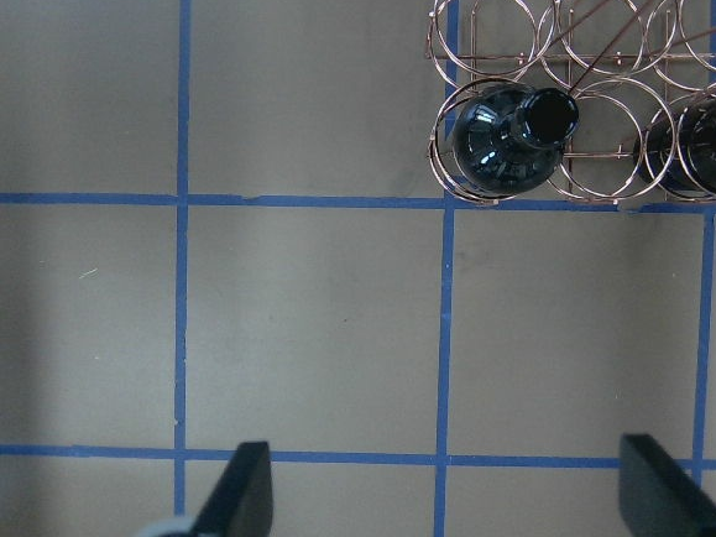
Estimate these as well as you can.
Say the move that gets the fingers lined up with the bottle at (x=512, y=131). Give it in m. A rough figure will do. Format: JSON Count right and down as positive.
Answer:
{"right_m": 0.05, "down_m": -0.10}
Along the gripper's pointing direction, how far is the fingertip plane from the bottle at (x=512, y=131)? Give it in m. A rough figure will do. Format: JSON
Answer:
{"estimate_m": 0.14}
